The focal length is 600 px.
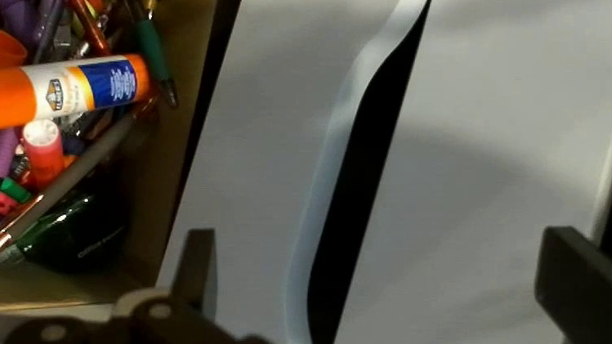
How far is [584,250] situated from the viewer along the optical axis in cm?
14.4

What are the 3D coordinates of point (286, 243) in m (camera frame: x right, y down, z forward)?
(-0.009, 0.031, 0.257)

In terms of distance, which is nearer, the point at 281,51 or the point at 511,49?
the point at 511,49

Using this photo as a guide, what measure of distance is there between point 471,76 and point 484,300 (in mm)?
87

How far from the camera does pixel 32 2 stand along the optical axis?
31.0 centimetres

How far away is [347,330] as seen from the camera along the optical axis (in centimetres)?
24.3

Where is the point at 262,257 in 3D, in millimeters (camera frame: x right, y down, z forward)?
(-19, 38, 263)

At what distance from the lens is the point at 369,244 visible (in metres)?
0.248

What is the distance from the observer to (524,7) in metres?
0.234

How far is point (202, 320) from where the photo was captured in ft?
0.364

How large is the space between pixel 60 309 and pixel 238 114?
139mm

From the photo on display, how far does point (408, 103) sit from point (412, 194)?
0.129 feet

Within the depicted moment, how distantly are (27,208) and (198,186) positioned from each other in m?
0.091

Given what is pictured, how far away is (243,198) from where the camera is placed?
0.918 ft

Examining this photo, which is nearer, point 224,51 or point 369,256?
point 369,256

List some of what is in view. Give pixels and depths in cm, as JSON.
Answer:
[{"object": "glue stick", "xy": [55, 92], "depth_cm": 28.3}]

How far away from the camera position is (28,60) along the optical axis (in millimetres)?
302

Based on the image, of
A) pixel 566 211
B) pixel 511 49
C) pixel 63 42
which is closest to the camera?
pixel 566 211
